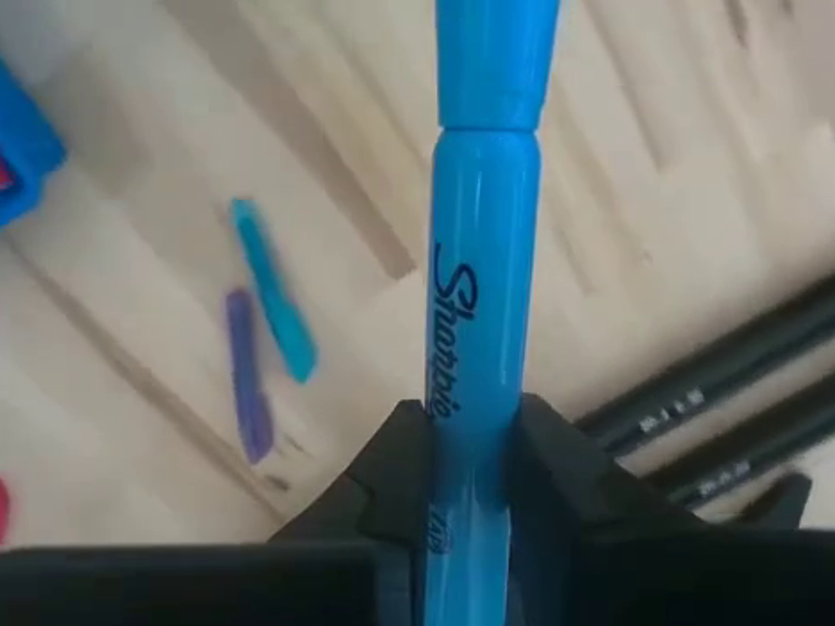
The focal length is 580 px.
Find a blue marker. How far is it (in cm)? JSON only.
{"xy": [484, 268], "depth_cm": 8.3}
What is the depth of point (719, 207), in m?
0.268
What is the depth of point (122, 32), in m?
0.226
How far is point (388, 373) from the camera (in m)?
0.290
